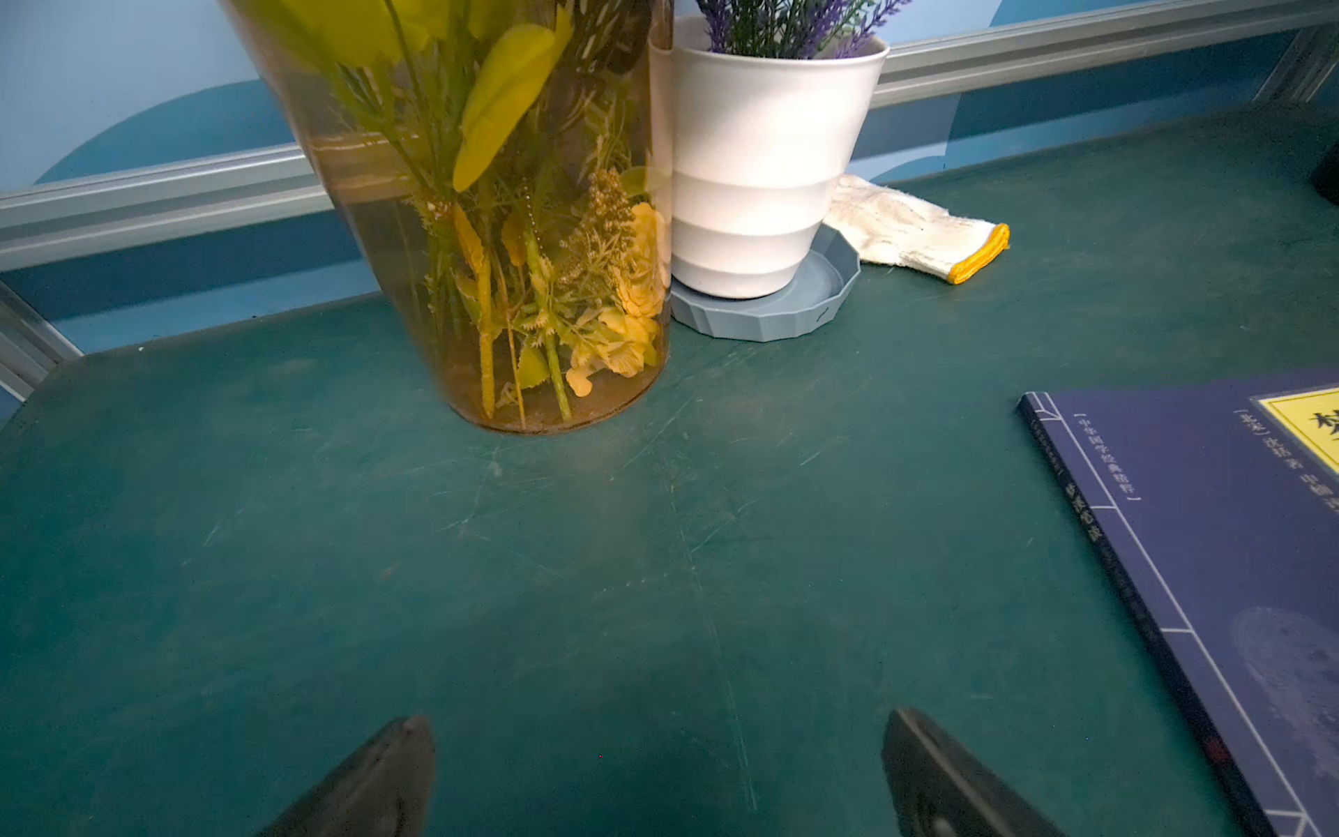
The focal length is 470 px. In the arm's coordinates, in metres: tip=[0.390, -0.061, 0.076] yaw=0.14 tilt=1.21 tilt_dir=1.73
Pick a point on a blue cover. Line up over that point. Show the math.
Blue cover: pixel (1197, 480)
Spot straight below the gripper: (676, 766)
Offset right in the picture ≈ 0.219 m
Offset up in the picture ≈ 0.090 m
Picture right, in the arm's axes = (cos(yaw), sin(yaw)) = (cos(0.14), sin(0.14)) = (0.990, 0.140)
Picture up, in the arm's axes = (-sin(yaw), cos(yaw)) = (-0.140, 0.990)
Move = offset right × picture right + offset up × picture up = 0.219 × (0.990, 0.140) + 0.090 × (-0.140, 0.990) = (0.204, 0.120) m
New position = tip + move = (0.390, -0.061) + (0.204, 0.120) = (0.594, 0.059) m
Distance to move = √(0.204² + 0.120²) = 0.237 m
Lined up to begin with (within 0.02 m)? 0.237 ≥ 0.02, so no
